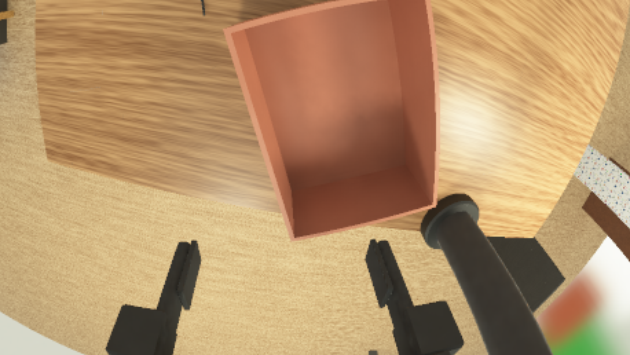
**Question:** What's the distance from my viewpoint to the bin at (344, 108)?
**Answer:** approx. 281 mm

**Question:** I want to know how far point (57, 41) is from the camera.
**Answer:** approx. 196 mm

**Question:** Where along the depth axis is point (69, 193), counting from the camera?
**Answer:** approx. 1257 mm

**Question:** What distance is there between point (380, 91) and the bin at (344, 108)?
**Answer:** approx. 40 mm

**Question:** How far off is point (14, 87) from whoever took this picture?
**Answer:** approx. 863 mm

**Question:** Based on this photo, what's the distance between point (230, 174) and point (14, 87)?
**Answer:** approx. 1618 mm

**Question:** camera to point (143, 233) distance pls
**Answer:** approx. 1456 mm

